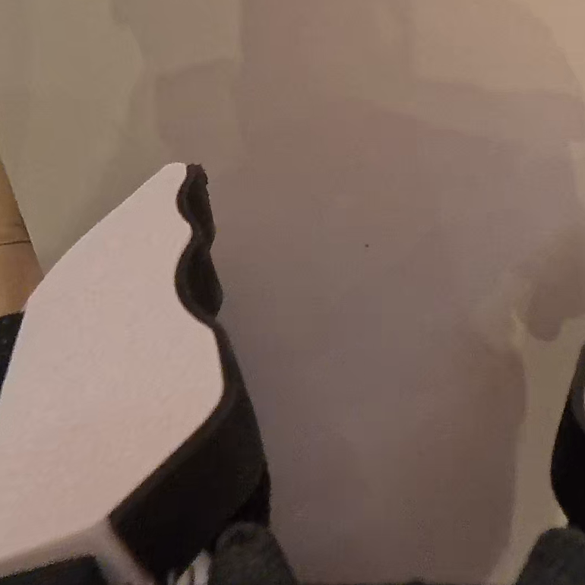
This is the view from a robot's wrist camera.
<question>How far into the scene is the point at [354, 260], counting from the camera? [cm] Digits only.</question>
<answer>16.9</answer>
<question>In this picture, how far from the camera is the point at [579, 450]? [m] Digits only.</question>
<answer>0.069</answer>
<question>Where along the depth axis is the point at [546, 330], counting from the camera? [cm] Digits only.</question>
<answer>15.3</answer>
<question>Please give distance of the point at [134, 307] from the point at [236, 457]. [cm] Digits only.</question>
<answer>2.8</answer>
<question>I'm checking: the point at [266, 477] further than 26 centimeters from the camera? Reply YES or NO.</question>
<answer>NO</answer>
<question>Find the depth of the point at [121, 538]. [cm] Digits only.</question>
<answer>6.8</answer>
